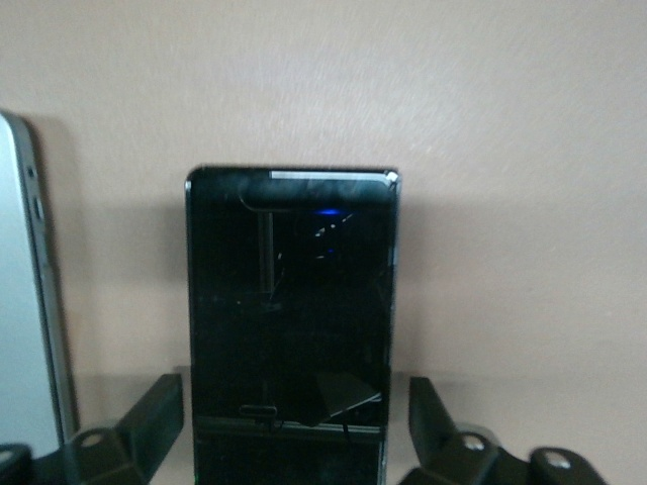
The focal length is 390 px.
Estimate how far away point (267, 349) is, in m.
0.135
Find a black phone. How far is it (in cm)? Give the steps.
Pixel: (291, 303)
Endpoints: (190, 325), (391, 325)
Size in the image = 391 - 190 = 201 px
Physical size ~ 6.9 cm
Depth = focal length * physical size / size in the image = 390 * 6.9 / 201 = 13.4 cm
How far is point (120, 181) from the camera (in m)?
0.140
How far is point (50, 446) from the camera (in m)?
0.154
